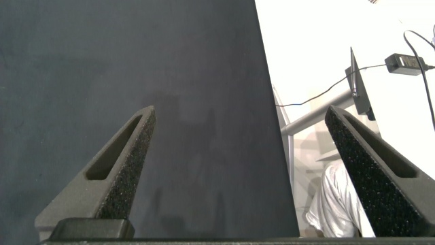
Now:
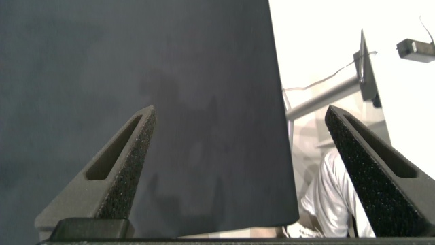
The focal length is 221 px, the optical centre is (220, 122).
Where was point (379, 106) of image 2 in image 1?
[373, 119]
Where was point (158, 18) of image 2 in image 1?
[156, 50]
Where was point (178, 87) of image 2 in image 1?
[177, 113]
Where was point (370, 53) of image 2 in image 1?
[361, 69]
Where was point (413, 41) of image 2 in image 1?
[400, 56]
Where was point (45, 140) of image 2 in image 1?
[54, 170]
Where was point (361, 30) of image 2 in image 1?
[351, 48]
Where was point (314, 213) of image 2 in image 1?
[320, 228]
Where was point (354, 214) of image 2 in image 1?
[359, 228]
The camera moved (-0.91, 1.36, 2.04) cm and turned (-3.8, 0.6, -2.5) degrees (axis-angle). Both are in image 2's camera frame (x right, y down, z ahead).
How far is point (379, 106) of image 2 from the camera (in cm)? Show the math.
Match in image 1: (373, 119)
Lens distortion: small
Corrected for the turn = (373, 119) rotated by (3.8, -0.6, 2.5) degrees = (370, 111)
Parallax in x = 370 - 379 = -9 px, too small to triangulate
Estimated depth ≈ 60.7 cm
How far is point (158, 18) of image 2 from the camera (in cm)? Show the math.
Match in image 1: (156, 50)
Lens distortion: small
Corrected for the turn = (156, 50) rotated by (3.8, -0.6, 2.5) degrees = (155, 30)
Parallax in y = 30 - 18 = 12 px
Pixels from centre = 30 - 122 = -92 px
Depth = (focal length * move down - pixels from centre * move ahead) / parallax = (221 * 1.36 - (-92) * 2.04) / 12 = (300.56 - (-187.68)) / 12 = 488.24 / 12 = 40.7 cm
